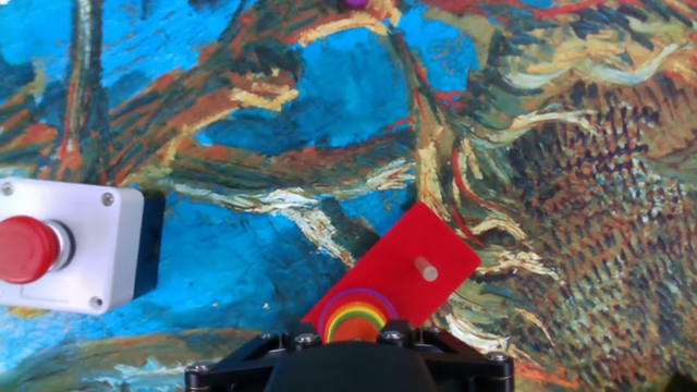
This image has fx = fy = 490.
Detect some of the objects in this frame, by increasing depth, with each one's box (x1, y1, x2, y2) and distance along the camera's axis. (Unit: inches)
- red emergency stop button: [0, 216, 60, 284]; 9.4 in
- red board with peg: [303, 203, 480, 331]; 12.7 in

